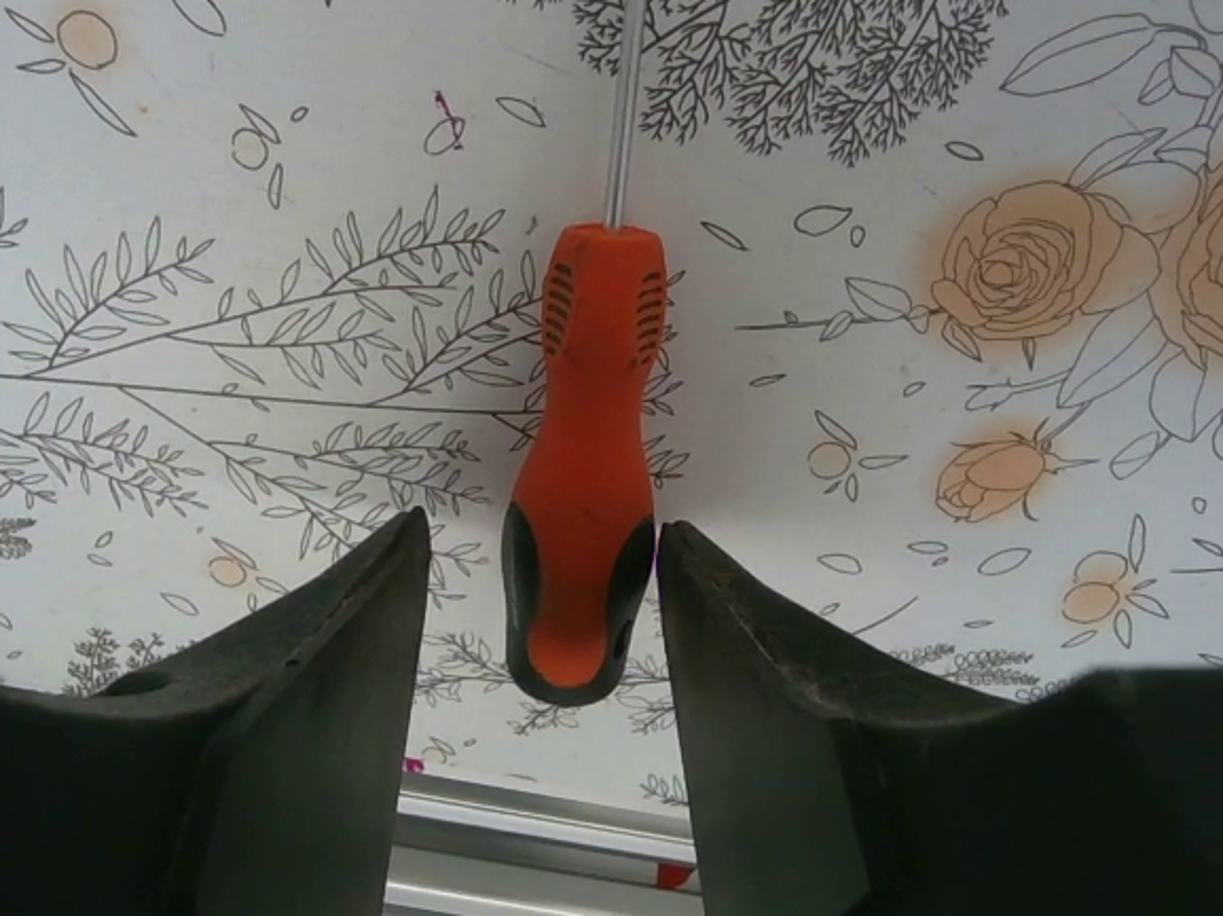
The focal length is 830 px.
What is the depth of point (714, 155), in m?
0.12
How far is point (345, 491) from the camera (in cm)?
15.6
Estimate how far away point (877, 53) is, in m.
0.12
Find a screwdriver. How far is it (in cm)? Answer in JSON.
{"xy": [576, 551], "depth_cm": 13.3}
